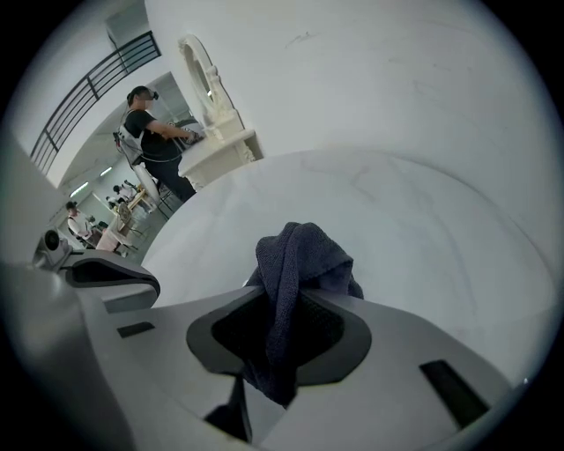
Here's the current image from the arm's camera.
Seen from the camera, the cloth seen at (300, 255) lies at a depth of 107 mm.
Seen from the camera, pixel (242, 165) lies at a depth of 738 mm.
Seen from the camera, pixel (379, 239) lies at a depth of 124 mm.
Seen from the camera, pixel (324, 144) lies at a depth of 348 mm.
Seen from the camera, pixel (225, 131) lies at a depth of 649 mm.
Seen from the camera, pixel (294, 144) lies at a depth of 461 mm.
